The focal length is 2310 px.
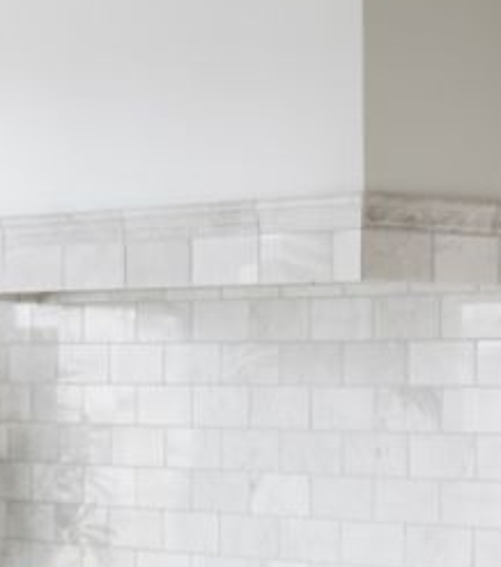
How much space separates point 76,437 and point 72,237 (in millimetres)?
724

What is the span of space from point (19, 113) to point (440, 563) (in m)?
1.06

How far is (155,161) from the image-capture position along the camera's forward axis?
12.4 feet

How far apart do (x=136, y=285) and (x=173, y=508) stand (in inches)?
26.6

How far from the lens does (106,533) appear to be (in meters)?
4.44

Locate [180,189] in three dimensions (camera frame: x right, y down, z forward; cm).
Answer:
(-11, -15, 375)

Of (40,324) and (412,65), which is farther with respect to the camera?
(40,324)

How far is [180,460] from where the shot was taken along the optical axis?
4.31 m

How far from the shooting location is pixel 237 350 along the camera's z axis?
421 cm

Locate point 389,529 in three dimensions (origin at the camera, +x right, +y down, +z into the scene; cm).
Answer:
(24, 42, 397)

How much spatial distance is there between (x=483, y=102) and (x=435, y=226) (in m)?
0.23

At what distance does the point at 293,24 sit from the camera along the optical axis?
11.7ft

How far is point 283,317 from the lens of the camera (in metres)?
4.15

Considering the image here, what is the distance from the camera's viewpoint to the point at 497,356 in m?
3.84

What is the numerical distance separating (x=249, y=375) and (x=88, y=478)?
475mm

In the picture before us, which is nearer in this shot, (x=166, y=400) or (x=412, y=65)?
(x=412, y=65)

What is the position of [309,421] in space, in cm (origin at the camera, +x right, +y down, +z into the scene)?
(10, 24, 409)

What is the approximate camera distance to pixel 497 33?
3.67m

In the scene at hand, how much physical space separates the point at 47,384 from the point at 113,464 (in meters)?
0.25

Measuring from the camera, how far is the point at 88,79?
3.89 m
